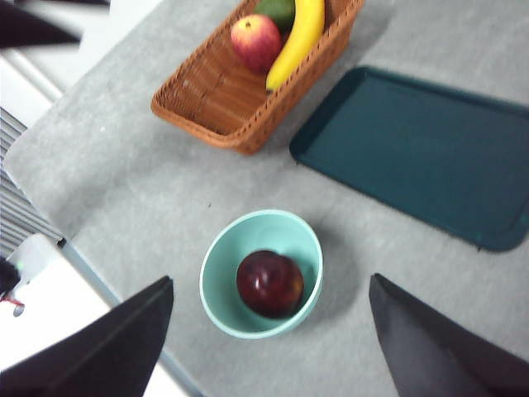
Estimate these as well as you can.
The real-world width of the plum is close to 61 millimeters.
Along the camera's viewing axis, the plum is 319 millimeters out.
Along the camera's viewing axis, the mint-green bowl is 362 millimeters out.
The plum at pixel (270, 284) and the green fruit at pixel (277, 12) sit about 394 millimeters from each other.
